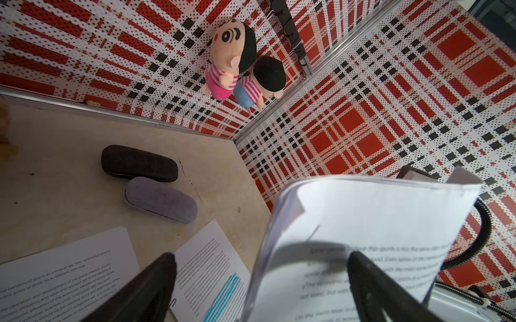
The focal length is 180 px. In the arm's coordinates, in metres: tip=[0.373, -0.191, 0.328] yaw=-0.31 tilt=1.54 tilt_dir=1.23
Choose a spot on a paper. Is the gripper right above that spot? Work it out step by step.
Paper: at (58, 283)
Spot straight below the gripper: (261, 261)
Error right in the picture ≈ -0.066 m
Error up in the picture ≈ 0.074 m, ignoring height (the point only appears below the landing spot because of the viewpoint)
Picture right, in the arm's axes = (cos(yaw), sin(yaw)) = (cos(-0.31), sin(-0.31)) = (0.952, -0.305)
Picture up, in the arm's axes = (-sin(yaw), cos(yaw)) = (0.305, 0.952)
Move = error right × picture right + error up × picture up = -0.066 × (0.952, -0.305) + 0.074 × (0.305, 0.952) = (-0.040, 0.091) m
New position = tip + move = (0.373, -0.191) + (-0.040, 0.091) = (0.333, -0.100) m
Length of the move = √((-0.040)² + 0.091²) = 0.099 m
Lined up (within 0.02 m)? 0.099 ≥ 0.02, so no
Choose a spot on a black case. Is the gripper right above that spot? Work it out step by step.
Black case: at (126, 162)
Spot straight below the gripper: (261, 261)
Error right in the picture ≈ -0.117 m
Error up in the picture ≈ 0.261 m
Picture right, in the arm's axes = (cos(yaw), sin(yaw)) = (cos(-0.31), sin(-0.31)) = (0.952, -0.305)
Picture up, in the arm's axes = (-sin(yaw), cos(yaw)) = (0.305, 0.952)
Move = error right × picture right + error up × picture up = -0.117 × (0.952, -0.305) + 0.261 × (0.305, 0.952) = (-0.032, 0.284) m
New position = tip + move = (0.373, -0.191) + (-0.032, 0.284) = (0.341, 0.093) m
Length of the move = √((-0.032)² + 0.284²) = 0.286 m
Lined up (within 0.02 m)? 0.286 ≥ 0.02, so no
